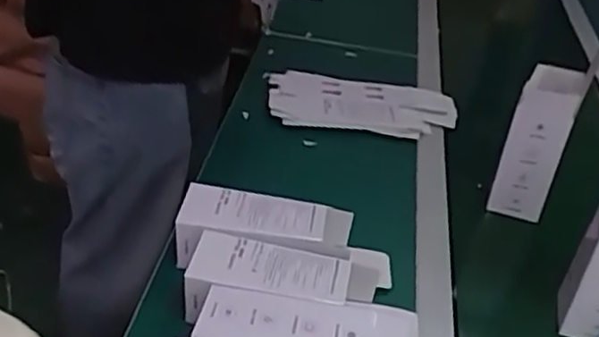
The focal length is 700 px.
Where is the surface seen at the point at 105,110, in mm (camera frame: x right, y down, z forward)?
(-281, -84, 1007)

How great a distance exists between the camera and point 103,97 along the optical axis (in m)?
1.002

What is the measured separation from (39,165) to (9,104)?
20.2 centimetres

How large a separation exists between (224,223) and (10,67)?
1164 millimetres

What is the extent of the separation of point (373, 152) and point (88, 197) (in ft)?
1.493

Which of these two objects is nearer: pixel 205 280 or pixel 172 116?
pixel 205 280

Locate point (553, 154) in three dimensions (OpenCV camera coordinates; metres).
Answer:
(0.321, -0.018, 0.877)

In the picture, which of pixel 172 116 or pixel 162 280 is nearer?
pixel 162 280

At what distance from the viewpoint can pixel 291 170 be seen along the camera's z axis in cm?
106.5

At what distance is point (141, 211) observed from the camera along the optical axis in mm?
1081

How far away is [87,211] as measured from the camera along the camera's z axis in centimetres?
111.8

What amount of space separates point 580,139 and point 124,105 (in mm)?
863

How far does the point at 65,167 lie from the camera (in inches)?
43.47

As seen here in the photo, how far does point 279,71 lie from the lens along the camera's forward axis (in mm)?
1160

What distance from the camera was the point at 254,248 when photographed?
0.727 m

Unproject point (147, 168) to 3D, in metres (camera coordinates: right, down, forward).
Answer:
(-0.228, 0.000, 1.042)

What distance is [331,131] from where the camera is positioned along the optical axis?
106.1 cm

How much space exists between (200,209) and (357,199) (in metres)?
0.345

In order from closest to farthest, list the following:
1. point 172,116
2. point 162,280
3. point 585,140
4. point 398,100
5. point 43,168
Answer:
point 162,280, point 172,116, point 398,100, point 585,140, point 43,168

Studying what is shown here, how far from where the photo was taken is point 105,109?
1006 millimetres

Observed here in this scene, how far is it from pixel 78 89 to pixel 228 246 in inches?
16.80

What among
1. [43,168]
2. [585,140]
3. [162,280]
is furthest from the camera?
[43,168]

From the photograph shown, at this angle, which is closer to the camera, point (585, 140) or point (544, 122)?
point (544, 122)
